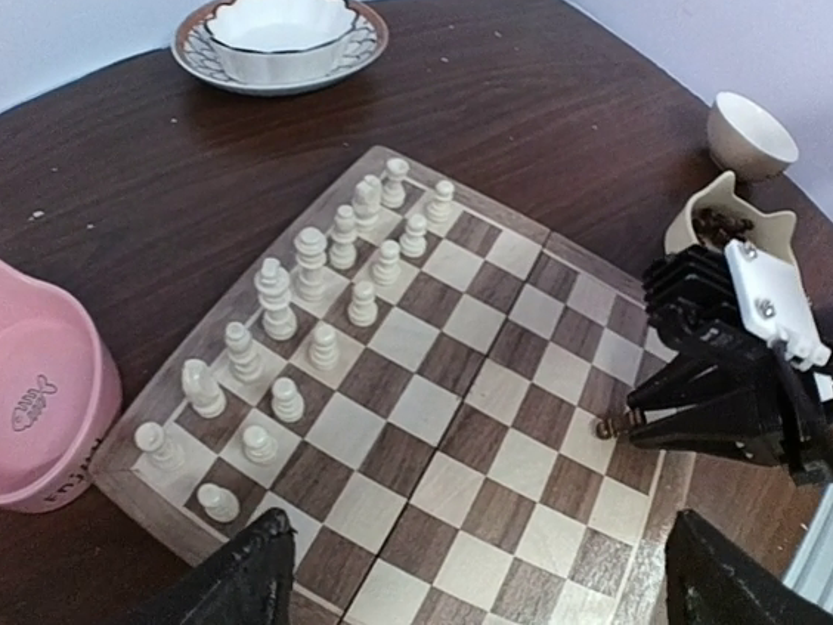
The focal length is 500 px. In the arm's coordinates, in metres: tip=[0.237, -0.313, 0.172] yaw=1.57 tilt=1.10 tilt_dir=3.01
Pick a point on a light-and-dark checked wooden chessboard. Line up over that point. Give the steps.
Light-and-dark checked wooden chessboard: pixel (449, 488)
Spot straight below the gripper: (404, 579)
Offset right in the image ~ 0.019 m
Offset up in the image ~ 0.046 m
Image right, in the arm's axes = (cos(yaw), sin(yaw)) = (cos(1.57), sin(1.57)) = (0.001, 1.000)
Image up, in the arm's axes = (-sin(yaw), cos(yaw)) = (-1.000, 0.001)
Move = offset right * image right + offset up * image up = 0.019 * (0.001, 1.000) + 0.046 * (-1.000, 0.001) = (-0.046, 0.019) m
Goal = tip + move = (0.237, -0.313) + (-0.046, 0.019) = (0.191, -0.294) m
Distance to move = sqrt((-0.046)**2 + 0.019**2) = 0.050 m
Lined up before moving (within 0.02 m)? 0.050 >= 0.02, so no
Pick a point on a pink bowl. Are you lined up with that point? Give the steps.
Pink bowl: pixel (55, 377)
Spot straight below the gripper: (404, 579)
Offset right in the image ~ -0.210 m
Offset up in the image ~ 0.068 m
Image right, in the arm's axes = (cos(yaw), sin(yaw)) = (cos(1.57), sin(1.57)) = (0.001, 1.000)
Image up, in the arm's axes = (-sin(yaw), cos(yaw)) = (-1.000, 0.001)
Move = offset right * image right + offset up * image up = -0.210 * (0.001, 1.000) + 0.068 * (-1.000, 0.001) = (-0.068, -0.210) m
Goal = tip + move = (0.237, -0.313) + (-0.068, -0.210) = (0.169, -0.523) m
Distance to move = sqrt((-0.068)**2 + (-0.210)**2) = 0.221 m
Lined up (within 0.02 m)? 0.221 >= 0.02, so no
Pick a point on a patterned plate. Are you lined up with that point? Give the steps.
Patterned plate: pixel (192, 52)
Spot straight below the gripper: (404, 579)
Offset right in the image ~ -0.233 m
Offset up in the image ~ 0.361 m
Image right, in the arm's axes = (cos(yaw), sin(yaw)) = (cos(1.57), sin(1.57)) = (0.001, 1.000)
Image up, in the arm's axes = (-sin(yaw), cos(yaw)) = (-1.000, 0.001)
Move = offset right * image right + offset up * image up = -0.233 * (0.001, 1.000) + 0.361 * (-1.000, 0.001) = (-0.361, -0.233) m
Goal = tip + move = (0.237, -0.313) + (-0.361, -0.233) = (-0.124, -0.546) m
Distance to move = sqrt((-0.361)**2 + (-0.233)**2) = 0.430 m
Lined up (within 0.02 m)? 0.430 >= 0.02, so no
